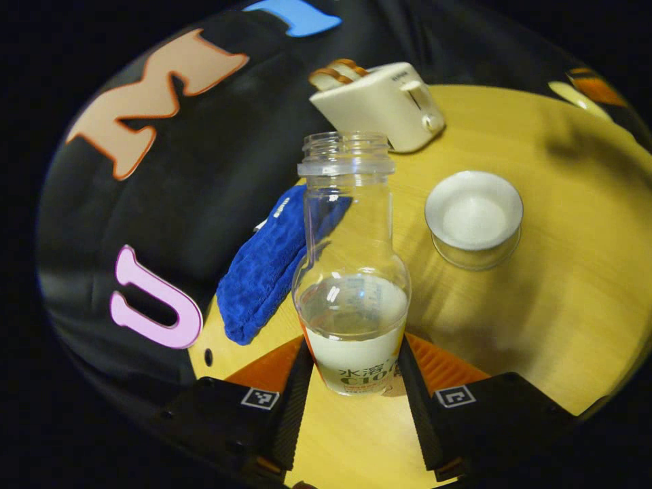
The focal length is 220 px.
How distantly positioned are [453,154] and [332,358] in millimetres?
320

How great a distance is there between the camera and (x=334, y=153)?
2.92 inches

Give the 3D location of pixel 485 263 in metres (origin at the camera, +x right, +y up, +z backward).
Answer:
(0.142, -0.020, -0.155)

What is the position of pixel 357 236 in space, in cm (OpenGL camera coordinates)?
(1.2, 0.4, -8.4)

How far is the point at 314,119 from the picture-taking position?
40.9cm

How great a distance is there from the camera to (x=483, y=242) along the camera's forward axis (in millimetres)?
129

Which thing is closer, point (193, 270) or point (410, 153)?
point (410, 153)

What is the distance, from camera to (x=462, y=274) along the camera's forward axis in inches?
6.80

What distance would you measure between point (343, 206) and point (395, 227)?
18.7 centimetres

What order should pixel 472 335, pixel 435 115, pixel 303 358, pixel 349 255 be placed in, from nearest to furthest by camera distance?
1. pixel 349 255
2. pixel 303 358
3. pixel 472 335
4. pixel 435 115

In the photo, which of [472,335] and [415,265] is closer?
[472,335]

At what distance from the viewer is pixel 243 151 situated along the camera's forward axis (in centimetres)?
37.4

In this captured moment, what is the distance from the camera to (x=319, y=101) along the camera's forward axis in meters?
0.290

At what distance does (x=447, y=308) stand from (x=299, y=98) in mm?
494

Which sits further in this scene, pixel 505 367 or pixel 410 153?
pixel 410 153

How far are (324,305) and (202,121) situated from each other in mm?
420

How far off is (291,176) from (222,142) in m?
0.182

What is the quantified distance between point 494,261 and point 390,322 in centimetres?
14.1

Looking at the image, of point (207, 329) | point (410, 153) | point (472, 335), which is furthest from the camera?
point (207, 329)

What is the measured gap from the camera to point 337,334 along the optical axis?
0.090m

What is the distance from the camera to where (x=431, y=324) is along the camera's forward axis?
16.6 cm

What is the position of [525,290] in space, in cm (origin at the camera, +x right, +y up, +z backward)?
(17.0, -4.6, -12.5)

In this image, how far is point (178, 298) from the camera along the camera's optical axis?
0.401 m
